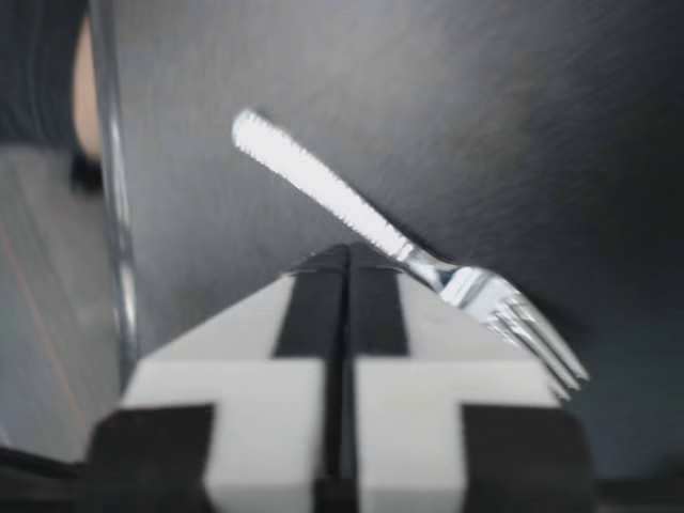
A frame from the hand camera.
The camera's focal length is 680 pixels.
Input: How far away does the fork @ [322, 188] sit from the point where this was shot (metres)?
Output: 0.303
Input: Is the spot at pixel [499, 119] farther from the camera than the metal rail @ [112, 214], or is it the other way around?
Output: metal rail @ [112, 214]
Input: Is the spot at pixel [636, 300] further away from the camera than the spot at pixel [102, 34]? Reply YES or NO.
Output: NO
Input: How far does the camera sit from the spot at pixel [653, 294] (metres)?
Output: 0.250
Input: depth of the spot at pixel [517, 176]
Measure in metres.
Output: 0.264
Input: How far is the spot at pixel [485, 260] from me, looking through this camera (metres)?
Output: 0.275
